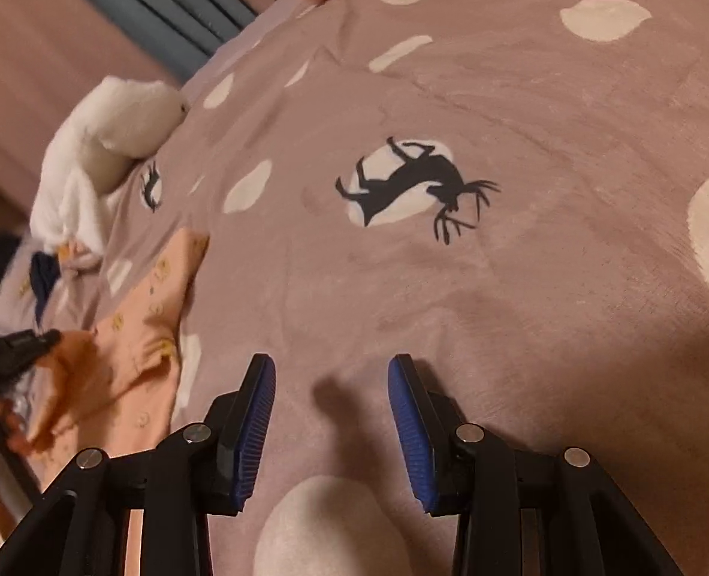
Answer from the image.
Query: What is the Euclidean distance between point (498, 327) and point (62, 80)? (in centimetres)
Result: 164 cm
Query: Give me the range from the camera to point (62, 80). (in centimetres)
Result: 93 cm
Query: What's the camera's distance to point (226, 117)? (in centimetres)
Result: 47 cm
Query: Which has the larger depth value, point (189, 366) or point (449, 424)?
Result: Point (189, 366)
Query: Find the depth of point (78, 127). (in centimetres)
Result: 47 cm
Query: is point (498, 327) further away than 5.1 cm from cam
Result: Yes
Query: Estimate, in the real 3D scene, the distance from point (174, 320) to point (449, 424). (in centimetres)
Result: 25 cm
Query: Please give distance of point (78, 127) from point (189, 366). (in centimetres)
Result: 56 cm
